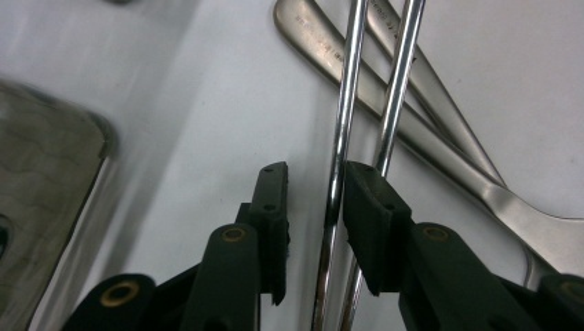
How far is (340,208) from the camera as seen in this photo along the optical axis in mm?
113

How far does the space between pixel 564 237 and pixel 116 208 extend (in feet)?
0.548

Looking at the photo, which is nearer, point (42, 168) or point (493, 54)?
point (42, 168)

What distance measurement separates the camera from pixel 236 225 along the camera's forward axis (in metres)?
0.071

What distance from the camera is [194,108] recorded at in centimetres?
11.8

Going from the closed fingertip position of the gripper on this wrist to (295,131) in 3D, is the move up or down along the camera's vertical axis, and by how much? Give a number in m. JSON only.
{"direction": "up", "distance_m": 0.021}

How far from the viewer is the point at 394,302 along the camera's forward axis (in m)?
0.117

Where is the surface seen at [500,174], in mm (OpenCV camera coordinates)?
(85, 3, 120)

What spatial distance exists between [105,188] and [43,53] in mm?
59

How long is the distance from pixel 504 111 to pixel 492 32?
0.033 meters

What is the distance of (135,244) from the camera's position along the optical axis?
0.115 m

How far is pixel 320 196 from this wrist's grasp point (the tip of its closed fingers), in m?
0.007

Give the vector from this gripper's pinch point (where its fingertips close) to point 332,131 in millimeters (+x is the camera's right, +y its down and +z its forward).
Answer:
(7, -21, 5)

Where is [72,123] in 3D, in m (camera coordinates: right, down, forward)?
(-0.068, -0.013, 0.092)

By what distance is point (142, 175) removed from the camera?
0.116m

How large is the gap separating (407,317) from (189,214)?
0.273 ft

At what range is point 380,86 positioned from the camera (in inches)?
4.54

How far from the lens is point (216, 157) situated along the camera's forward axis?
117 millimetres

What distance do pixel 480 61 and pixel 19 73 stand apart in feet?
0.601

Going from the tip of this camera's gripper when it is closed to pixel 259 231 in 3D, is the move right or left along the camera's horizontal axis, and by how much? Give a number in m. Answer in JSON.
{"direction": "left", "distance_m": 0.017}

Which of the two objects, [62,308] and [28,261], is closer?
[28,261]

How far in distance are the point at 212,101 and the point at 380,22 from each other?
74 mm

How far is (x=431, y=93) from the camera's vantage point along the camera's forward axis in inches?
4.65

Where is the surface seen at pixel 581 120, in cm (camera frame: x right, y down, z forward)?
(11.8, -1.8, 12.1)
